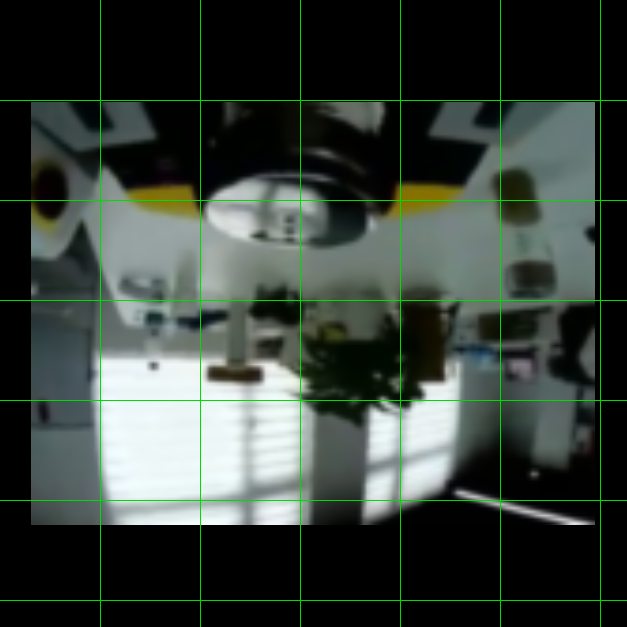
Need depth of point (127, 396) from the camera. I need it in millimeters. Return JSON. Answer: {"result_mm": 1876}
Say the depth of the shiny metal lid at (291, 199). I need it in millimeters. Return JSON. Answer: {"result_mm": 89}
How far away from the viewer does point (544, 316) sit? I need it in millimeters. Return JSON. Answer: {"result_mm": 3402}
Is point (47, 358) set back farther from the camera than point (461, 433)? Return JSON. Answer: {"result": false}
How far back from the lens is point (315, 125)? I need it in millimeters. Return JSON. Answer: {"result_mm": 78}
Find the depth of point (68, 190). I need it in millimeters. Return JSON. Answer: {"result_mm": 103}
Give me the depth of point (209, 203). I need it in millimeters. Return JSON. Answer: {"result_mm": 87}
